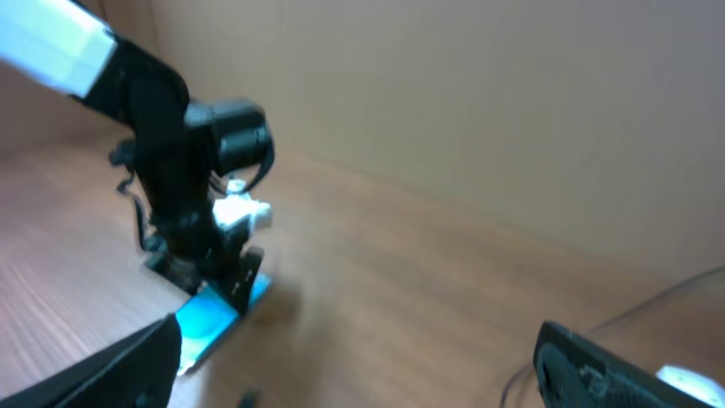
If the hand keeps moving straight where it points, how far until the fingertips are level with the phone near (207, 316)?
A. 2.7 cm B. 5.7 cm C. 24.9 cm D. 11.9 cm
C
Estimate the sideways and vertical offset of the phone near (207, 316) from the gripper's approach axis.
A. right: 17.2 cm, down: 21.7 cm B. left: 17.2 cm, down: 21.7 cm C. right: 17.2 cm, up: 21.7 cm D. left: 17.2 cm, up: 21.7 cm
B
